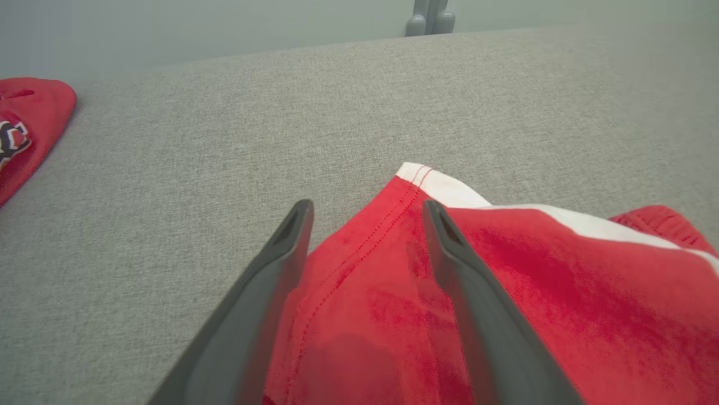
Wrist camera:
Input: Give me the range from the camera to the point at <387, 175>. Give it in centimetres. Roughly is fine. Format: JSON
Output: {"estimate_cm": 18}
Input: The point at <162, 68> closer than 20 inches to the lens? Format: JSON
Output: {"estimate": true}
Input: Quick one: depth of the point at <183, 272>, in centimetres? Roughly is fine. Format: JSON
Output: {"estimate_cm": 15}
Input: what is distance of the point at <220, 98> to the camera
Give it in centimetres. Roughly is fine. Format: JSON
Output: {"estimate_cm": 22}
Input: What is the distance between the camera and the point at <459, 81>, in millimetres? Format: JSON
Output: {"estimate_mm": 232}
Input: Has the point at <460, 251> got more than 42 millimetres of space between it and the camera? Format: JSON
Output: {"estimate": true}
